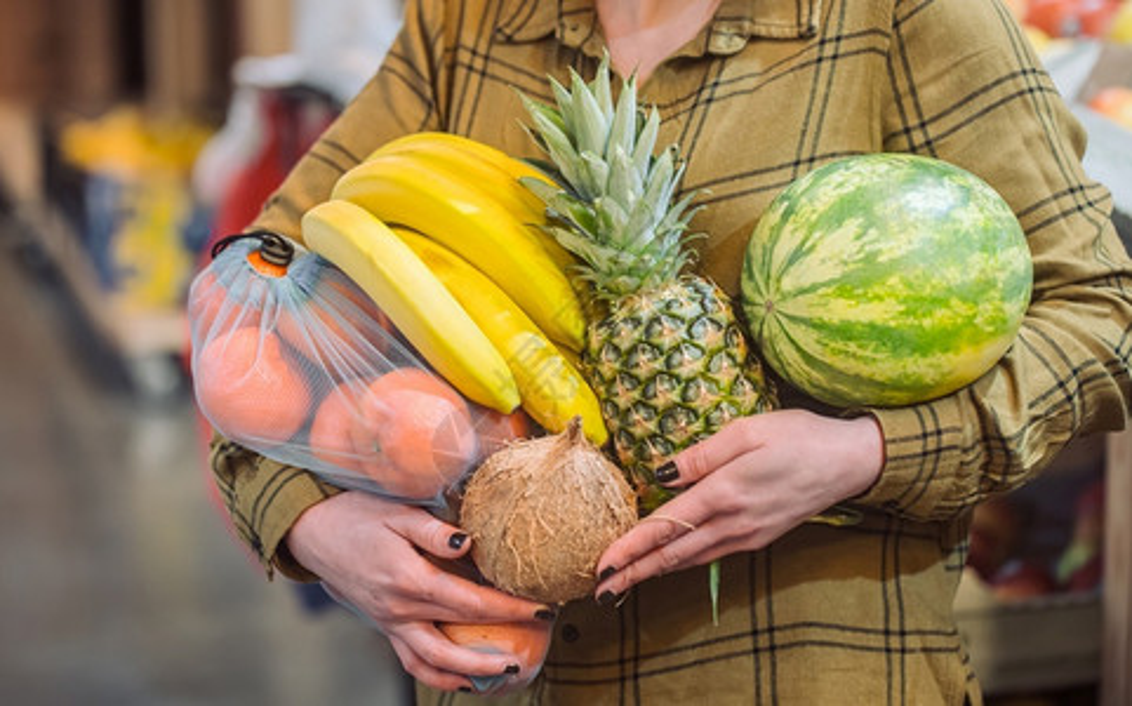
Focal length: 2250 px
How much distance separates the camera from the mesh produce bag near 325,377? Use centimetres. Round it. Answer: 145 cm
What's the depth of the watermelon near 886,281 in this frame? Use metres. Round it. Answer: 1.39 m
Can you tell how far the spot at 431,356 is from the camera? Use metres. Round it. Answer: 1.42 m
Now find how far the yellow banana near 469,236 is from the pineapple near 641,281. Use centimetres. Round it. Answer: 12 cm
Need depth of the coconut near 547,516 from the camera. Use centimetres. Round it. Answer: 138 cm
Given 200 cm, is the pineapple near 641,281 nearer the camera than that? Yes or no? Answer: Yes
